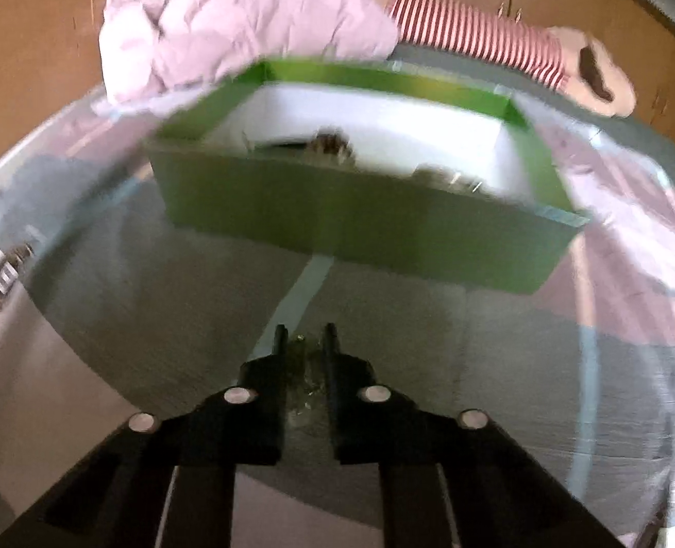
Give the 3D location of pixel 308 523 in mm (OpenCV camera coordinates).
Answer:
(-10, 116, 113)

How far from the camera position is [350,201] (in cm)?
16.5

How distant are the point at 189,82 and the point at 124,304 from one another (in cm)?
38.7

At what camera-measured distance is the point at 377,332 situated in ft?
0.583

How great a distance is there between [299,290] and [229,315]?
0.148 ft

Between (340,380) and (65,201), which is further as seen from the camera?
(65,201)

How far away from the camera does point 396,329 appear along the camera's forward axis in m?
0.180

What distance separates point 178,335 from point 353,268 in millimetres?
116

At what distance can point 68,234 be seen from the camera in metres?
0.190

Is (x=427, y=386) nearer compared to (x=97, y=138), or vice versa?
(x=427, y=386)

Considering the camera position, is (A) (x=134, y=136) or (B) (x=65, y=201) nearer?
(B) (x=65, y=201)

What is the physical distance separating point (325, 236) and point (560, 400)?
0.606ft

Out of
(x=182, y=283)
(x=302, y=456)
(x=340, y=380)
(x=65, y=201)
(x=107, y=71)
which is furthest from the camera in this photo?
(x=107, y=71)

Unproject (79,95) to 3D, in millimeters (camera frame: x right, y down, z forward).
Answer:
(-459, -318, 358)

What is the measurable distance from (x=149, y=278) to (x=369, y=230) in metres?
0.148

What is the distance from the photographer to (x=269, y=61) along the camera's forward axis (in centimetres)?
27.8

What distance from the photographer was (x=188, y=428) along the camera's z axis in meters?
0.065

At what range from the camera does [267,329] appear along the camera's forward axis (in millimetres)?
174

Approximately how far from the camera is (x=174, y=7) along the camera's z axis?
0.354 meters

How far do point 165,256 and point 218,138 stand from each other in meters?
0.117

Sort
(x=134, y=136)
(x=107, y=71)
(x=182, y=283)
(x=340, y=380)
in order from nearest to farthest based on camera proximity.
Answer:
(x=340, y=380) < (x=182, y=283) < (x=134, y=136) < (x=107, y=71)

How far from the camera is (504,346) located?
17.3cm

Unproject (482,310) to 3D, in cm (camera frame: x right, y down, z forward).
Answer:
(9.3, 2.4, 18.9)
